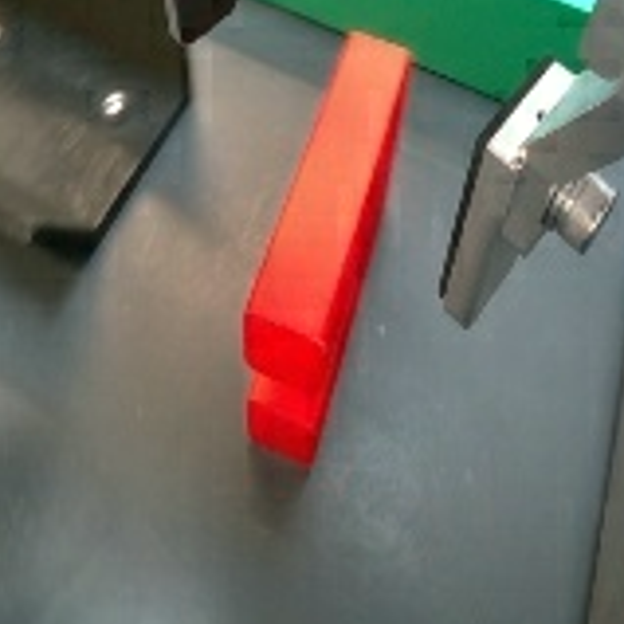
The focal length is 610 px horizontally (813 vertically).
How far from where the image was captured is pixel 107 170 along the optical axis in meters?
0.260

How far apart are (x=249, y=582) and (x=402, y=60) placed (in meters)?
0.144

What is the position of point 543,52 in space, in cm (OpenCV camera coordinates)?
(10.7, -9.0, 27.7)

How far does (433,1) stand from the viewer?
0.932 feet

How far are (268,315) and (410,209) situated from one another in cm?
12.1

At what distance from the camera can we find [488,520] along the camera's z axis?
0.706 ft

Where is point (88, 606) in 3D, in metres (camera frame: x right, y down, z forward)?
(-0.070, 0.069, 0.195)

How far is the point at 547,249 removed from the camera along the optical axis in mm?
266

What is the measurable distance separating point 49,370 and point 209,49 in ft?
0.490

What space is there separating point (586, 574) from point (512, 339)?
69mm

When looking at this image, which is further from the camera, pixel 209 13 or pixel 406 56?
pixel 406 56

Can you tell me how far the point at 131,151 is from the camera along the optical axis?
26.6cm

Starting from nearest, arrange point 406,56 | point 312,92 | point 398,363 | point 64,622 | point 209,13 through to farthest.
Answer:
point 209,13, point 64,622, point 406,56, point 398,363, point 312,92

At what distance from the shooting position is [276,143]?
0.282 meters

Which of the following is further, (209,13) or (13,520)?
(13,520)

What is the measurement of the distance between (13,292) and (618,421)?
23.2 centimetres

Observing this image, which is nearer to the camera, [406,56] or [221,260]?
[406,56]

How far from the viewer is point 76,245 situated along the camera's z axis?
9.89 inches

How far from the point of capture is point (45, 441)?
0.216 m

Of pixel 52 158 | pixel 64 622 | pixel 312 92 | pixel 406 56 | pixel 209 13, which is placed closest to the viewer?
pixel 209 13

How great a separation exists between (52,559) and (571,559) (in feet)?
0.560

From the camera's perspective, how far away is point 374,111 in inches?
8.06

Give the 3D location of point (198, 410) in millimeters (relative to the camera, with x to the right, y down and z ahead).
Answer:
(-42, 26, 225)
